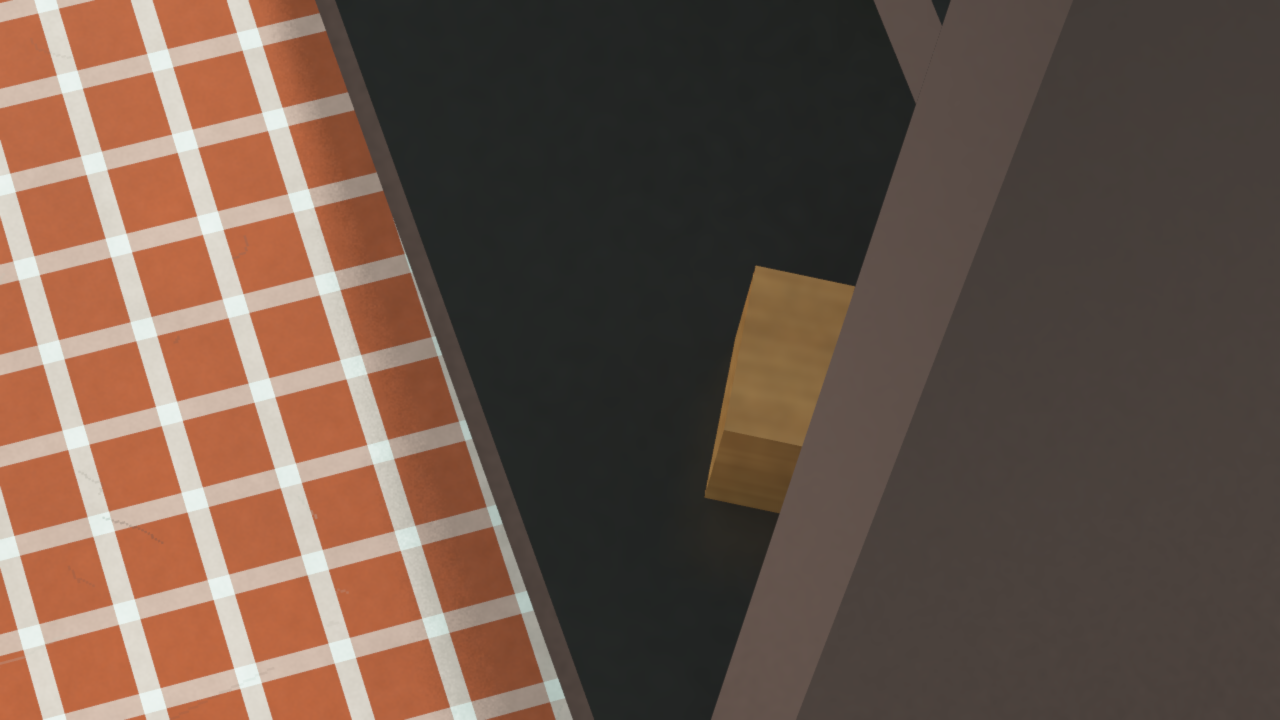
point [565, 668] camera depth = 30.6 inches
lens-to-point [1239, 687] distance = 27.1 inches
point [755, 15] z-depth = 32.2 inches
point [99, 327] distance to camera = 31.6 inches
